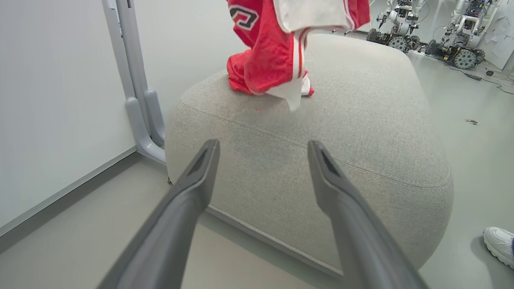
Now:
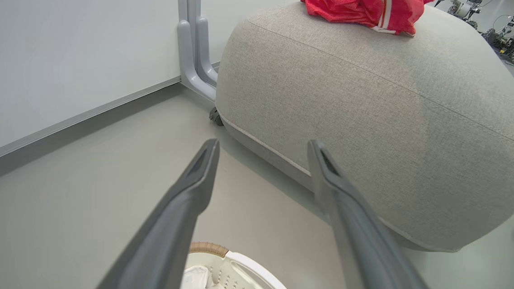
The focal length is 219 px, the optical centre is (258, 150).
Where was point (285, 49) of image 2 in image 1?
[213, 127]
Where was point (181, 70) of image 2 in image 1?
[136, 141]
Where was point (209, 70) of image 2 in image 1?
[163, 135]
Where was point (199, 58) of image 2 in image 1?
[152, 125]
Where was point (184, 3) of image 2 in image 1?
[129, 83]
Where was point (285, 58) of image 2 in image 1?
[213, 135]
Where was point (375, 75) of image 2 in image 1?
[289, 143]
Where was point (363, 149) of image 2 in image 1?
[295, 207]
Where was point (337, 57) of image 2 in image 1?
[256, 130]
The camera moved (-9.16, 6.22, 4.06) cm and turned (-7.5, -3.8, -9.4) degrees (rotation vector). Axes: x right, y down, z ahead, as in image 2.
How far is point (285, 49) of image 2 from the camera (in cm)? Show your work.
Match in image 1: (213, 127)
Lens distortion: small
Corrected for the turn = (213, 127) rotated by (7.5, 3.8, 9.4) degrees = (234, 92)
Parallax in x = 234 - 285 = -51 px
Pixels from centre = 234 - 258 = -24 px
Depth = (focal length · move right - pixels from centre · move ahead) / parallax = (219 · (-9.16) - (-24) · 4.06) / (-51) = (-2006.04 - (-97.44)) / (-51) = -1908.6 / (-51) = 37.4 cm
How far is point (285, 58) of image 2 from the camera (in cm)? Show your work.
Match in image 1: (213, 135)
Lens distortion: small
Corrected for the turn = (213, 135) rotated by (7.5, 3.8, 9.4) degrees = (233, 100)
Parallax in x = 233 - 285 = -52 px
Pixels from centre = 233 - 258 = -25 px
Depth = (focal length · move right - pixels from centre · move ahead) / parallax = (219 · (-9.16) - (-25) · 4.06) / (-52) = (-2006.04 - (-101.5)) / (-52) = -1904.54 / (-52) = 36.6 cm
